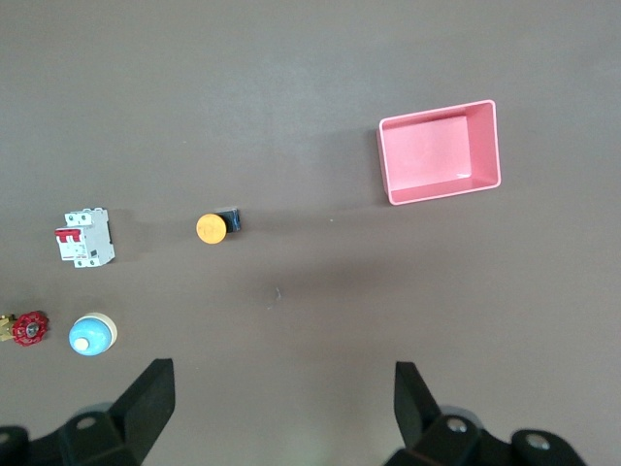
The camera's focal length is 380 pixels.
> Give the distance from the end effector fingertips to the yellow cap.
33.9 cm
